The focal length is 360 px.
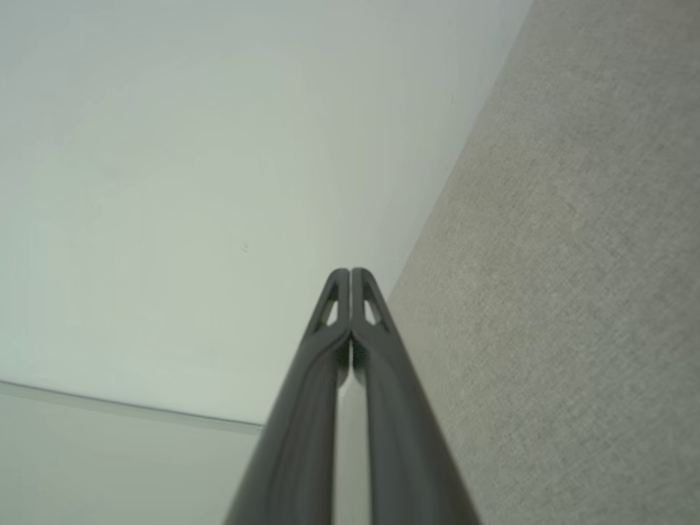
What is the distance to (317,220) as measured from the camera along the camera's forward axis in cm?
65.7

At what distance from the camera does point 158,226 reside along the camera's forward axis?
0.604m

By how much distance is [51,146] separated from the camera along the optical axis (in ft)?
1.741

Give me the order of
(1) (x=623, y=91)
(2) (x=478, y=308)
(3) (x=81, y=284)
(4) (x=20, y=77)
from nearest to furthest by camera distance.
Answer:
1. (1) (x=623, y=91)
2. (2) (x=478, y=308)
3. (4) (x=20, y=77)
4. (3) (x=81, y=284)

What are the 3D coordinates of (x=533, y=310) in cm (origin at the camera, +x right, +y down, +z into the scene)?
(10.7, 2.8, 20.7)

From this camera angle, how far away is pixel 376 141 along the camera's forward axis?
1.940 ft

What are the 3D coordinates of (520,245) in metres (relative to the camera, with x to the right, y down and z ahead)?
(0.110, -0.011, 0.231)

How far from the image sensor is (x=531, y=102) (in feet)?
0.841

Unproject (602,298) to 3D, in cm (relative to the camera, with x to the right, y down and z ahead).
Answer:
(12.0, 1.7, 16.8)

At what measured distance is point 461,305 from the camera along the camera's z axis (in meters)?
0.285

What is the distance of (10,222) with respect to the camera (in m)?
0.592

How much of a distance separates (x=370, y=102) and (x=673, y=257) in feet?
1.633

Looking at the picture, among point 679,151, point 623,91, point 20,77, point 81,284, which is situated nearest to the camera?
point 679,151

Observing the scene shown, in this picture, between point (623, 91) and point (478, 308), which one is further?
point (478, 308)

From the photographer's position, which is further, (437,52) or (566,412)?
(437,52)

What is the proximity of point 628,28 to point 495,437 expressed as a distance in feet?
0.794

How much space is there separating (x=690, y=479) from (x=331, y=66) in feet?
1.888

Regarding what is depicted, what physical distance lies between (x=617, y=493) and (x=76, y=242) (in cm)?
77.1

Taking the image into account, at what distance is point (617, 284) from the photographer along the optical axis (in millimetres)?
163

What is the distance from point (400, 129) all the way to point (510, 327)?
17.50 inches

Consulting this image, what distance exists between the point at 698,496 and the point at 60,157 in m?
0.756

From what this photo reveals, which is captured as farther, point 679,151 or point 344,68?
point 344,68

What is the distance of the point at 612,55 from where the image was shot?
0.193 metres
